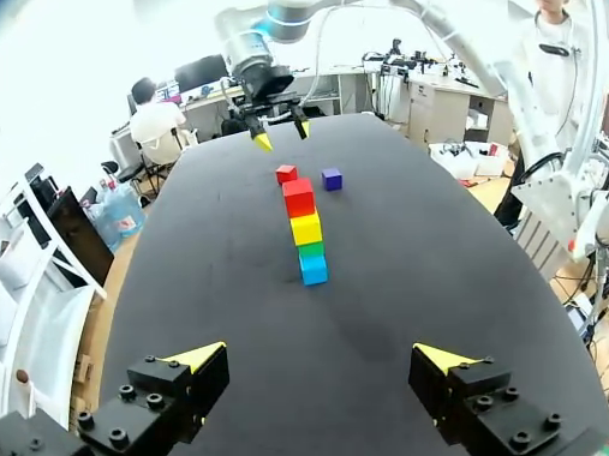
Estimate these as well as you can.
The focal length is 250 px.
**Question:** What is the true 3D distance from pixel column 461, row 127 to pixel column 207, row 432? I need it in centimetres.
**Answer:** 247.6 cm

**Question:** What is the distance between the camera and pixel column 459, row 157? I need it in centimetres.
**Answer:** 176.9 cm

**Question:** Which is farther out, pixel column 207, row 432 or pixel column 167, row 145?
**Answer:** Pixel column 167, row 145

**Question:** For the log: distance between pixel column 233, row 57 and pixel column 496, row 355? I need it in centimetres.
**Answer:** 66.6 cm

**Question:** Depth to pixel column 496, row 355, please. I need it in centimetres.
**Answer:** 20.1 cm

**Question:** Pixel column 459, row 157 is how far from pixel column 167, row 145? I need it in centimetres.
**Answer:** 243.1 cm

